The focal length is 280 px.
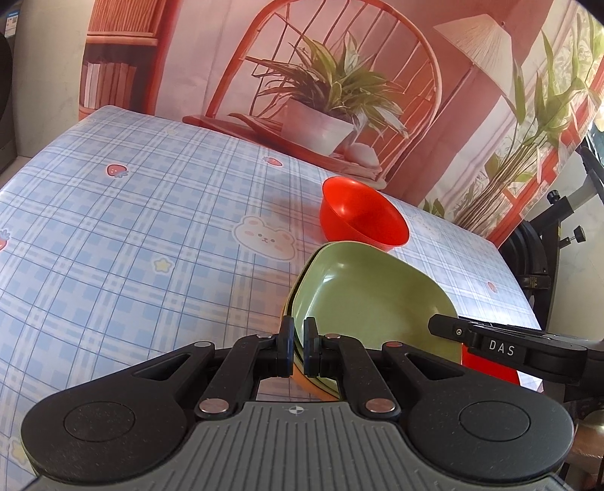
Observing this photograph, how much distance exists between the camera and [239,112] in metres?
0.46

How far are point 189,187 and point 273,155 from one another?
0.17 meters

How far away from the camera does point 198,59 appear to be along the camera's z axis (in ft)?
1.24

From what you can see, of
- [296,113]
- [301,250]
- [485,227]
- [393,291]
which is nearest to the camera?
[393,291]

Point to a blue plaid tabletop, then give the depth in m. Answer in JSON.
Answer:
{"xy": [113, 264], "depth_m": 0.183}

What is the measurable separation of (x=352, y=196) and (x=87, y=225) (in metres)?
0.29

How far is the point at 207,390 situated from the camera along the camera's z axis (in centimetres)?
6.3

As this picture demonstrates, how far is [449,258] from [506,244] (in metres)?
0.60

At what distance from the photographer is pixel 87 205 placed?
0.670 ft

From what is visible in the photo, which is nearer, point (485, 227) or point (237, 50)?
point (237, 50)

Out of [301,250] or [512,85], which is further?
[512,85]

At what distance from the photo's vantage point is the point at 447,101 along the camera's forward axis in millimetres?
434

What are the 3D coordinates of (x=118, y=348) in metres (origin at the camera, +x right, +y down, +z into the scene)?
(-0.115, 0.062, 0.146)

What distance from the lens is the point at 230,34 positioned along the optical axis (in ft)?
1.15

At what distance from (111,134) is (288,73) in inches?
11.80

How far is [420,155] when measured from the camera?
536 millimetres

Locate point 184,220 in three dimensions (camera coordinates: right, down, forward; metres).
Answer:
(-0.103, -0.028, 0.243)

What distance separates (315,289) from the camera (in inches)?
7.65
